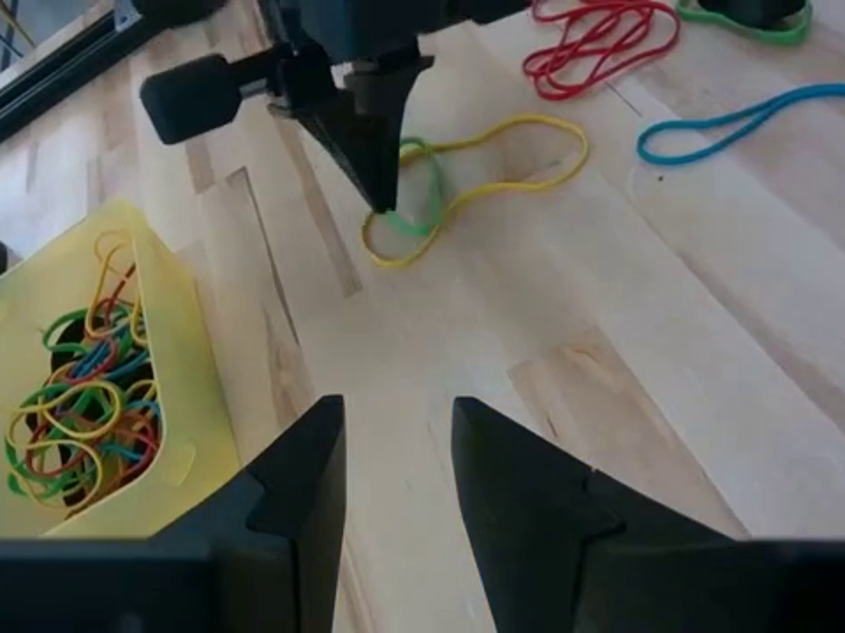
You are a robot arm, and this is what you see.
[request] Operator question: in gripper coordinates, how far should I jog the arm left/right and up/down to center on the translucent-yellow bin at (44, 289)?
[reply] Left: 203 millimetres, down: 48 millimetres.
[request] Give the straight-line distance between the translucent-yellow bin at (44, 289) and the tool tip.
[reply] 324 millimetres.
